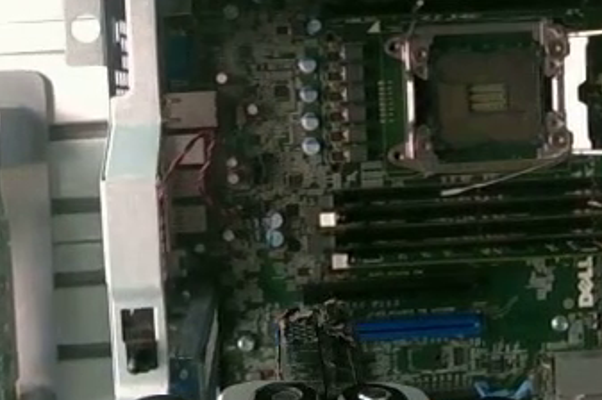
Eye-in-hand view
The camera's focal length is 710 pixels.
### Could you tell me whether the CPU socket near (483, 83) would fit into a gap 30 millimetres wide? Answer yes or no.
No

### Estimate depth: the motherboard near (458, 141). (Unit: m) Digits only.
0.360

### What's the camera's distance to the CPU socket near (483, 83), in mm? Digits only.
360

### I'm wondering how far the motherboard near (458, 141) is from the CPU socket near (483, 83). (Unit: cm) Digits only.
3.3

